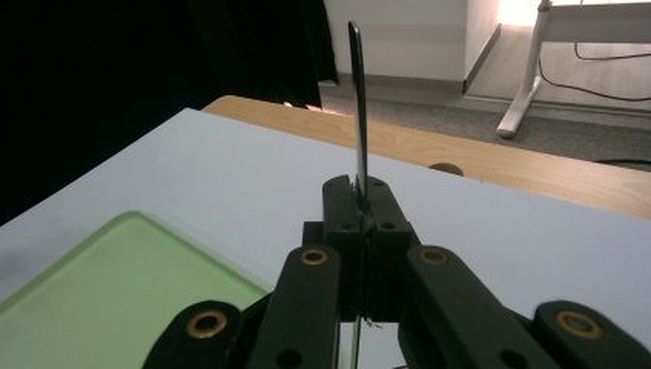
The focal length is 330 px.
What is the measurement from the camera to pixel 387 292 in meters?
0.08

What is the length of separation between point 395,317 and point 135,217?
46.5 cm

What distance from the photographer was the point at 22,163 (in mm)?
879

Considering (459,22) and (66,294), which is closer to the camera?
(66,294)

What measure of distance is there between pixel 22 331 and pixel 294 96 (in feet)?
4.36

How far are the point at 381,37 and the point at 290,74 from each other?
0.61m

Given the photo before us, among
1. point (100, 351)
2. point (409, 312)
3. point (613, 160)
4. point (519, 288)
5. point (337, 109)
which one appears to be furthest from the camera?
point (337, 109)

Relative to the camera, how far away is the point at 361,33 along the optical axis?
180.8cm

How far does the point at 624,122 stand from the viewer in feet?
4.37

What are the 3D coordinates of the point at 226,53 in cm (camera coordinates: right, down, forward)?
(-40.6, -55.1, 138.3)

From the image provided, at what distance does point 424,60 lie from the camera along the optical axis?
171.0 centimetres

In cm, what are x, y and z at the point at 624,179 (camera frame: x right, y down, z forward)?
(33.1, -0.7, 36.5)

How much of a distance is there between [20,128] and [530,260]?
1.15 meters

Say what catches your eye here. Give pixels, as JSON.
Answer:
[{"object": "spoon handle", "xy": [356, 99]}]

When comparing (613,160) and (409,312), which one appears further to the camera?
(613,160)

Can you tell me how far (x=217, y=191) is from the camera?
0.47 meters

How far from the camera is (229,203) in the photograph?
0.44m

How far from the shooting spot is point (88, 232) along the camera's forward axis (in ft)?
1.52
